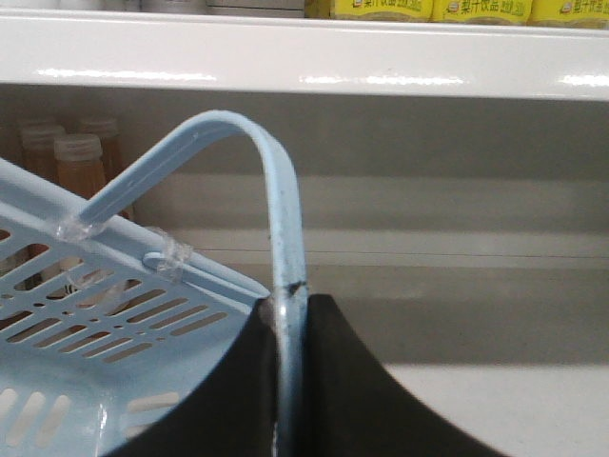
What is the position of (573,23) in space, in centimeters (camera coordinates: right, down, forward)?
(17.4, -11.5, 29.4)

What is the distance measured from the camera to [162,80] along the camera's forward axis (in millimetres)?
210

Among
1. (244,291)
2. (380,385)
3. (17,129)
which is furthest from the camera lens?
(17,129)

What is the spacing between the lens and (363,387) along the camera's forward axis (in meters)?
0.079

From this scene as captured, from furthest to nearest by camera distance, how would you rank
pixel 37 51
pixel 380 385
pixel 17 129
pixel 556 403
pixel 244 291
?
pixel 17 129
pixel 556 403
pixel 244 291
pixel 37 51
pixel 380 385

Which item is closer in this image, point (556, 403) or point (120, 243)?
point (120, 243)

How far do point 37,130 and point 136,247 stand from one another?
309 mm

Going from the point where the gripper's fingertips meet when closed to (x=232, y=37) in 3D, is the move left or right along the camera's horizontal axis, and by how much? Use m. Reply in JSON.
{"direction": "left", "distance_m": 0.027}

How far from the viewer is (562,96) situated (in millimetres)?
215

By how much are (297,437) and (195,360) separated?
0.206 meters

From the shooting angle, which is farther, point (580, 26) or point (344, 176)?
point (344, 176)

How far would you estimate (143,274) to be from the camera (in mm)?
242

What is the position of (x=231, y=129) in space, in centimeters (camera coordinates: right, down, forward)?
(-1.9, -2.3, 13.9)

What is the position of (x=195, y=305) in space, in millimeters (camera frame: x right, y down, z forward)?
(-56, 55, 266)

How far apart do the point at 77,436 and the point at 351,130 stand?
0.425m

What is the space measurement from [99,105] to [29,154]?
110 mm

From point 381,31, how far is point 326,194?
0.405 meters

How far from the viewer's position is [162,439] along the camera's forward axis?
0.198ft

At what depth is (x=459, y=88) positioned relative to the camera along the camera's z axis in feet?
0.698

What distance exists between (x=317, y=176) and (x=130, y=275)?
384 millimetres

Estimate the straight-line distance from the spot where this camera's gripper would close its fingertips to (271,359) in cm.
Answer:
3.4

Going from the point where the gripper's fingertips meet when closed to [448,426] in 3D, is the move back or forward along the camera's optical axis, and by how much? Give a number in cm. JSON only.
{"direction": "back", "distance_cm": 5.1}

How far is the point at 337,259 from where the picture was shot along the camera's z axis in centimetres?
64.1

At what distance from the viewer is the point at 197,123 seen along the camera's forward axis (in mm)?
150

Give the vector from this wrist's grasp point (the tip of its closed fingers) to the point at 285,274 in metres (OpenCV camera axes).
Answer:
(-0.002, -0.015, -0.016)

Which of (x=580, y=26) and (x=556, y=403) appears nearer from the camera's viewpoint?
(x=580, y=26)

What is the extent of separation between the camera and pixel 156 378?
30.6cm
